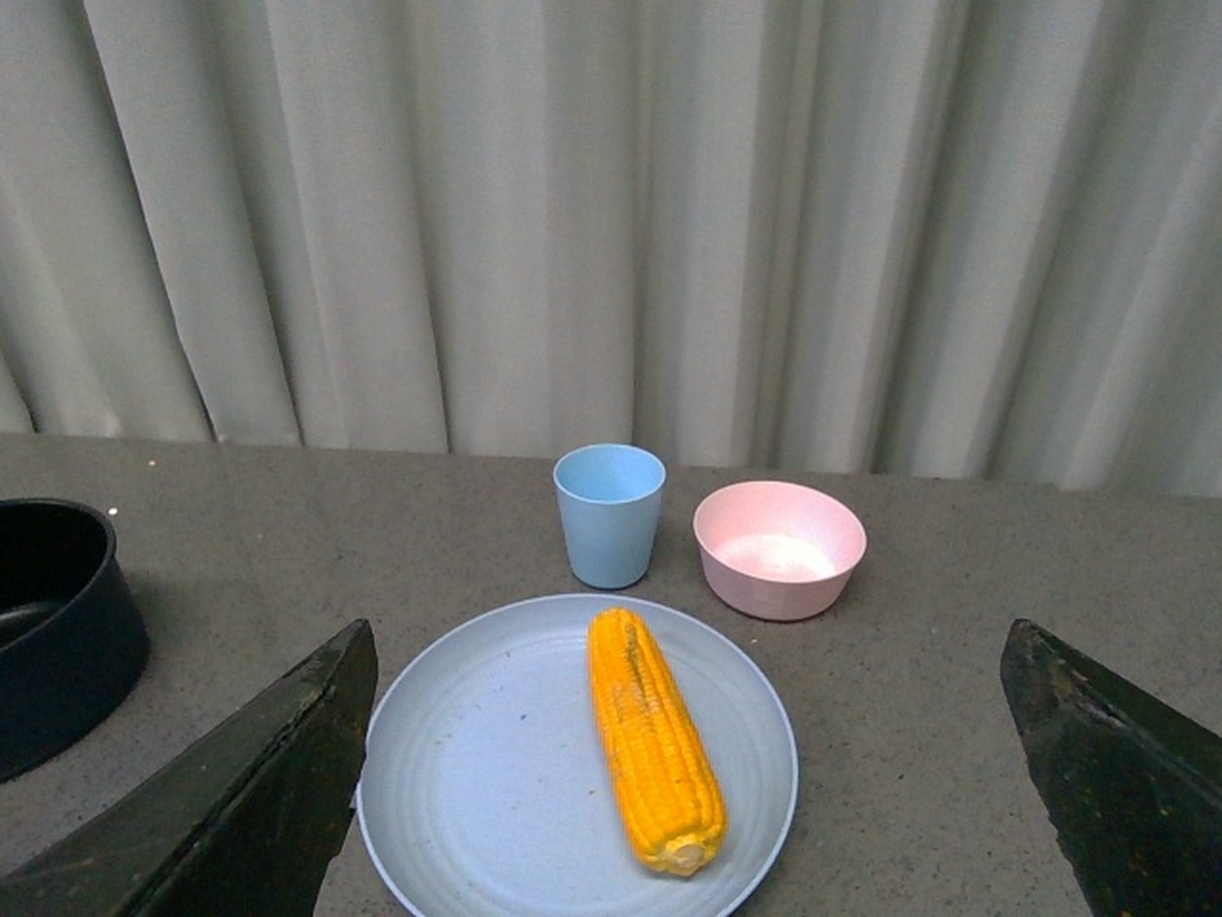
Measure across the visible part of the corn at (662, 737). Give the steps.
Actual size: about 4.7 cm
Edges: (605, 754), (695, 728)
Size in pixels = sqrt((695 - 605)^2 + (754 - 728)^2) = 94 px
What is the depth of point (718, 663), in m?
0.458
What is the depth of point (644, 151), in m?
0.592
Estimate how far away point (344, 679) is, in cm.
8.8
